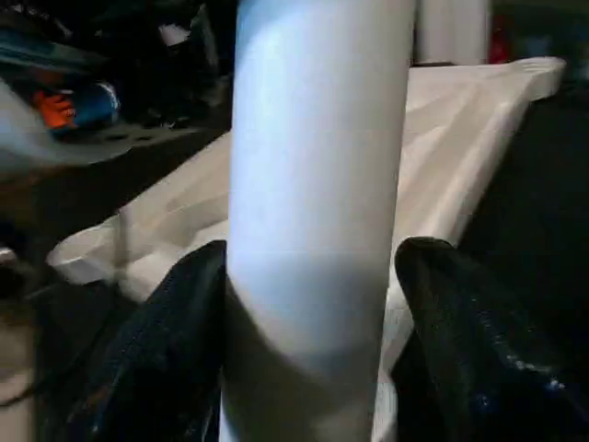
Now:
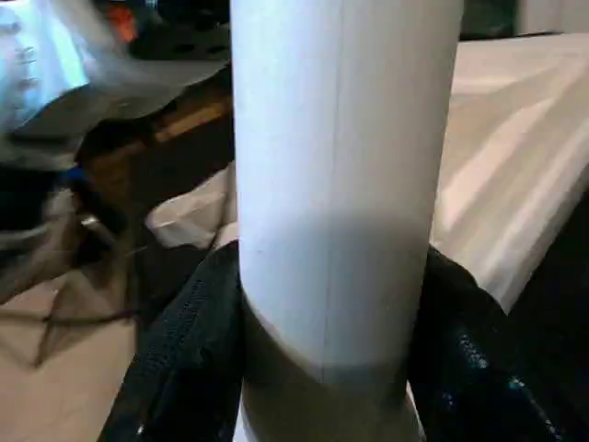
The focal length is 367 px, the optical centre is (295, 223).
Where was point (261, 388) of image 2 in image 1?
on the gripper
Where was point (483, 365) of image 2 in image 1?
on the gripper
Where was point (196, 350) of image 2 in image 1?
on the gripper
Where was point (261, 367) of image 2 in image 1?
on the gripper
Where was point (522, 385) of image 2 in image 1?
on the gripper
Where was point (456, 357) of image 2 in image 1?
on the gripper
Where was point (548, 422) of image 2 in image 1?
on the gripper
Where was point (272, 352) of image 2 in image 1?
on the gripper
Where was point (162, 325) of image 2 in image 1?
on the gripper
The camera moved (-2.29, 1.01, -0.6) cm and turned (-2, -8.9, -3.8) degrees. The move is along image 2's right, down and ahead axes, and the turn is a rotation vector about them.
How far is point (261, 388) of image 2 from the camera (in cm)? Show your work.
In image 1: it moves with the camera, so can't triangulate
Depth ~ 8.1 cm
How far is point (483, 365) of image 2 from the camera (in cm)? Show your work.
In image 1: it moves with the camera, so can't triangulate
Depth ~ 6.1 cm
